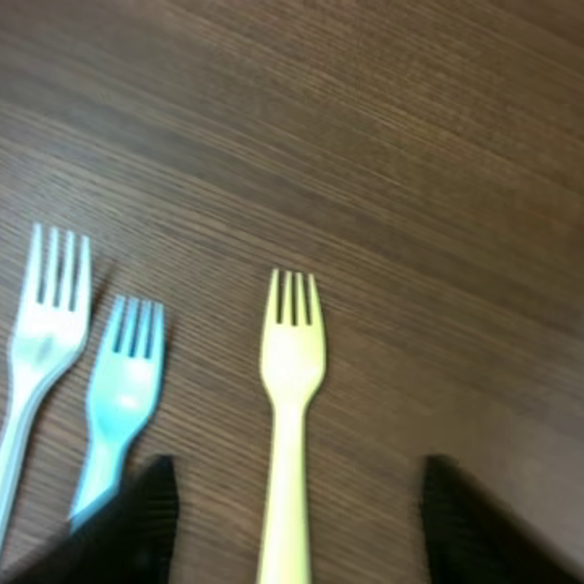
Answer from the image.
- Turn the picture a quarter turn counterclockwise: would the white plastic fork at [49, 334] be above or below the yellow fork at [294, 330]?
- below
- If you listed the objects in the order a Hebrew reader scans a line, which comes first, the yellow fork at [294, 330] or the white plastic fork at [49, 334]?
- the yellow fork
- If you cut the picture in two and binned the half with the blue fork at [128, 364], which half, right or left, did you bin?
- left
